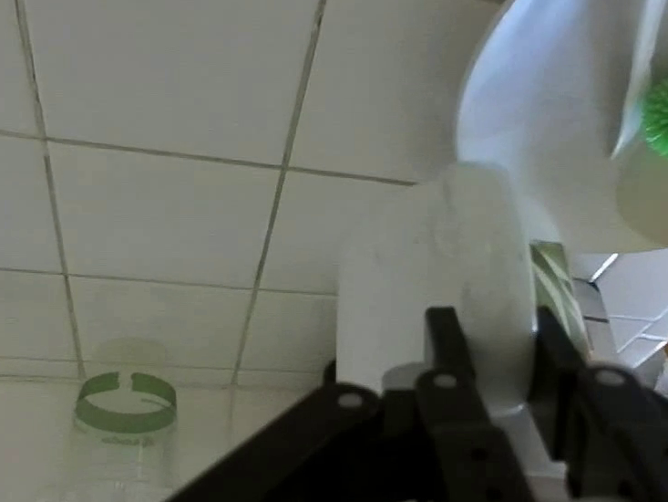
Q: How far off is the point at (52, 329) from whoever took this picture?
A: 451 millimetres
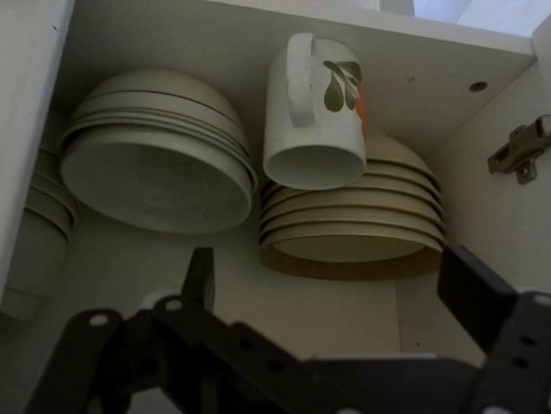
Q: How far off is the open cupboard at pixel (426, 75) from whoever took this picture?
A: 382 millimetres
